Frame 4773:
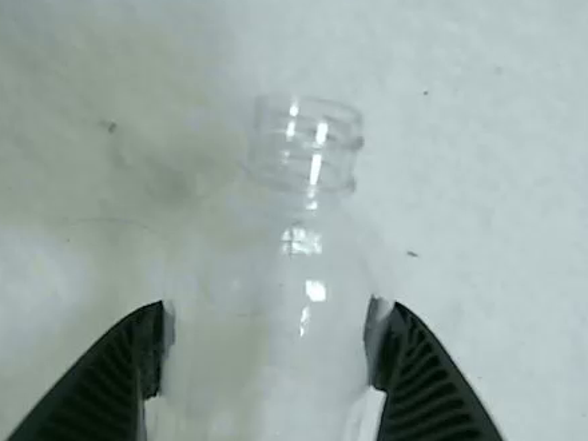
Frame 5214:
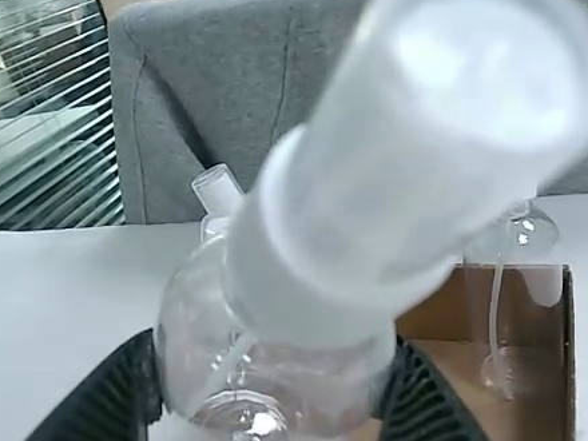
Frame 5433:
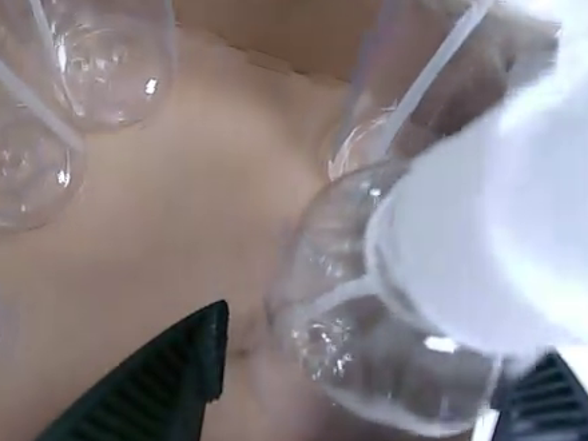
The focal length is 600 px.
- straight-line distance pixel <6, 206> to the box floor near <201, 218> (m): 0.06
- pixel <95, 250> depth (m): 0.18
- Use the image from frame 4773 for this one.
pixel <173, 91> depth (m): 0.14
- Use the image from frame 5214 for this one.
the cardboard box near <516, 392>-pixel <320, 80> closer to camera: cardboard box near <516, 392>
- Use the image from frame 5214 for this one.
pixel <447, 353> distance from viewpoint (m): 0.34
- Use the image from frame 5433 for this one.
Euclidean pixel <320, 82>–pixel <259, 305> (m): 0.08
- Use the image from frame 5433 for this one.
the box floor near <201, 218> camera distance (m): 0.19
